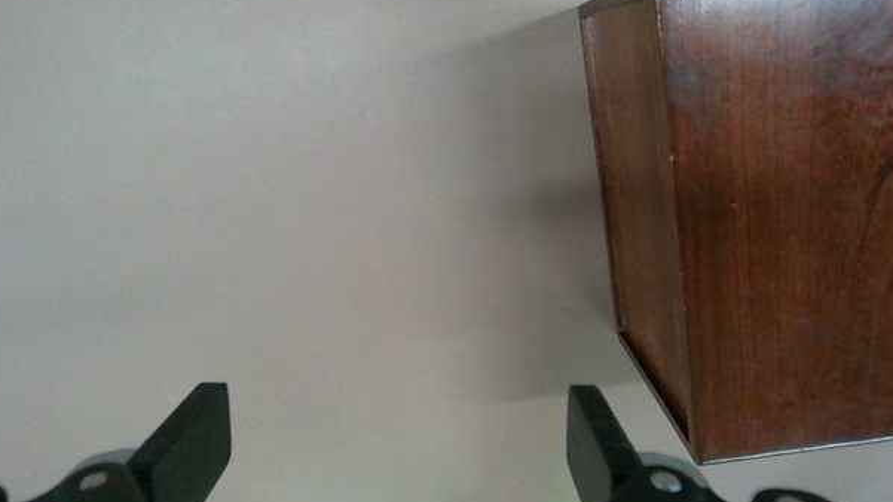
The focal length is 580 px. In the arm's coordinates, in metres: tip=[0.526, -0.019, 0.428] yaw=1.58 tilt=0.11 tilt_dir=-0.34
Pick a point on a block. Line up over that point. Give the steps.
Block: pixel (748, 76)
Where the gripper would land: (439, 178)
Gap right in the image ≈ 0.198 m
Gap up in the image ≈ 0.095 m
Image right, in the arm's axes = (cos(yaw), sin(yaw)) = (cos(1.58), sin(1.58)) = (-0.009, 1.000)
Image up, in the arm's axes = (-sin(yaw), cos(yaw)) = (-1.000, -0.009)
Move = gap right × image right + gap up × image up = 0.198 × (-0.009, 1.000) + 0.095 × (-1.000, -0.009) = (-0.097, 0.197) m
Target = tip + move = (0.526, -0.019) + (-0.097, 0.197) = (0.429, 0.178) m
Distance to move = √((-0.097)² + 0.197²) = 0.220 m
Lined up before moving (within 0.02 m)? 0.220 ≥ 0.02, so no
